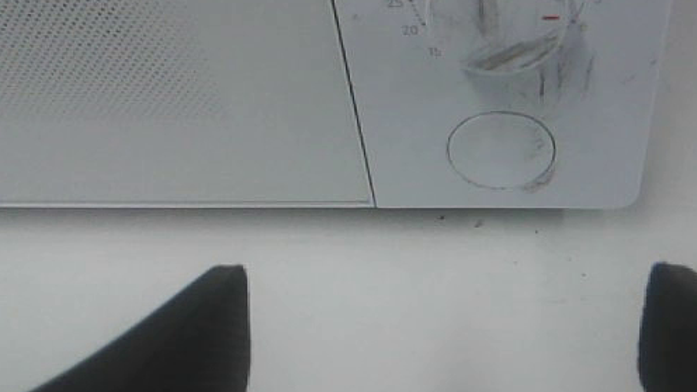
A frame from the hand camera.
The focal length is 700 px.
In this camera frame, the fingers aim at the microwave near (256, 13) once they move up.
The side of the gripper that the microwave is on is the left.
